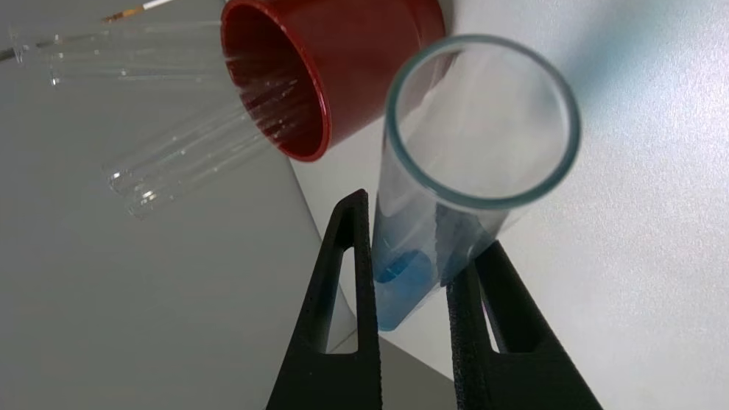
the surface at [539, 403] distance from viewpoint ... 7.1 cm
the surface at [143, 90] distance from viewpoint ... 37.9 cm
the surface at [709, 129] distance from viewpoint ... 18.3 cm
the surface at [68, 107] distance from viewpoint ... 34.9 cm
the surface at [45, 316] distance from viewpoint ... 36.7 cm
the surface at [197, 307] distance from viewpoint ... 45.0 cm
the surface at [192, 141] camera range ... 41.3 cm
the surface at [192, 141] to the surface at [709, 129] straight line ... 36.5 cm
